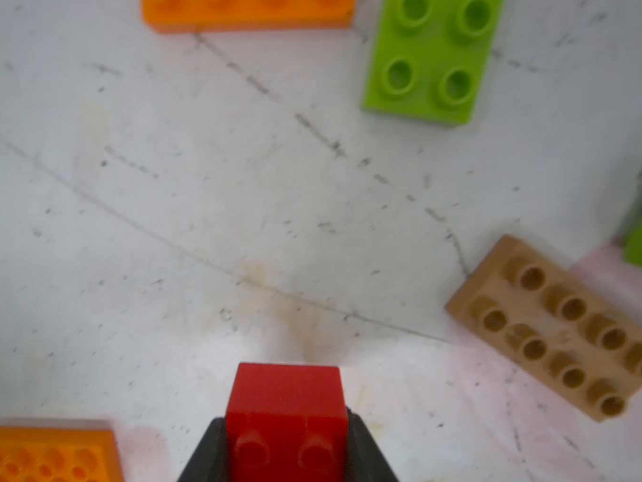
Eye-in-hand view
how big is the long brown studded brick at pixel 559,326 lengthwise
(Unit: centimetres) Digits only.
6.6
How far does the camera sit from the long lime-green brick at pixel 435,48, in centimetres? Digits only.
8.9
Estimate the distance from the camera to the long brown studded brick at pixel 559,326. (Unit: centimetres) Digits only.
10.6
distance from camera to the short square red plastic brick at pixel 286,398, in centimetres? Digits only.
8.7
